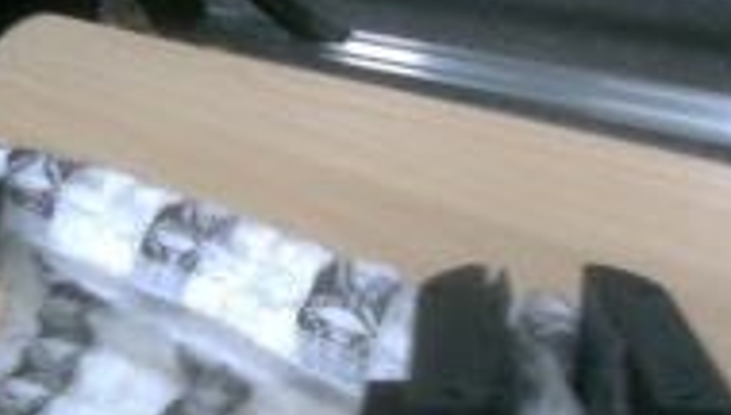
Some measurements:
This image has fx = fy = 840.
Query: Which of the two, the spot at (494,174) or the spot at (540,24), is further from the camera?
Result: The spot at (540,24)
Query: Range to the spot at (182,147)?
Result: 47.4 centimetres
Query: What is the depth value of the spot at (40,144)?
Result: 50.8 centimetres
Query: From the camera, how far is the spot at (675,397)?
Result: 7.3 centimetres
